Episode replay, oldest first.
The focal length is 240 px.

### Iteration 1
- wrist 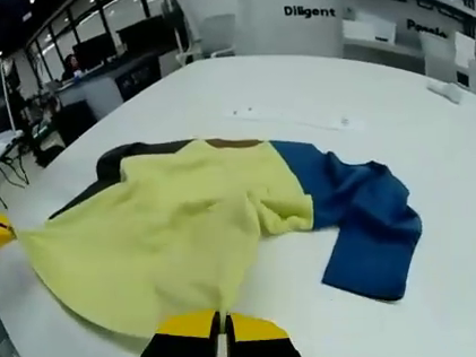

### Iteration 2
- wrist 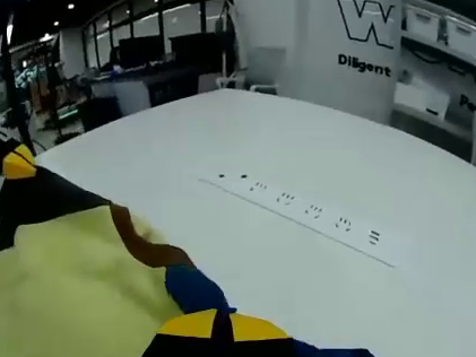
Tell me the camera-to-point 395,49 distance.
About 121.8 centimetres.
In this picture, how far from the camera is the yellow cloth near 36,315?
About 13.7 centimetres.
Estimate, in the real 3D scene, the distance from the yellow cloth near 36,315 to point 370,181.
About 49.1 centimetres.
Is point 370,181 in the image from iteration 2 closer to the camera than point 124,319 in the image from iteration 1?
No.
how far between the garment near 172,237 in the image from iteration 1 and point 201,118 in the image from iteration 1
About 32.5 centimetres.
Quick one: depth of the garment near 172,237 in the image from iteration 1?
About 26.5 centimetres.
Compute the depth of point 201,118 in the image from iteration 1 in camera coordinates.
About 51.8 centimetres.
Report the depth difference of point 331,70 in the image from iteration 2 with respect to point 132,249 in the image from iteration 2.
About 190.9 centimetres.
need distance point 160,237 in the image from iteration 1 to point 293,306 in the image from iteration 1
About 16.8 centimetres.
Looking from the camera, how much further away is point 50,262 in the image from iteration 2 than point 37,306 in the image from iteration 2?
About 4.1 centimetres.
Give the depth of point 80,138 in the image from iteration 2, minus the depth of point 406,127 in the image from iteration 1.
14.6 centimetres.
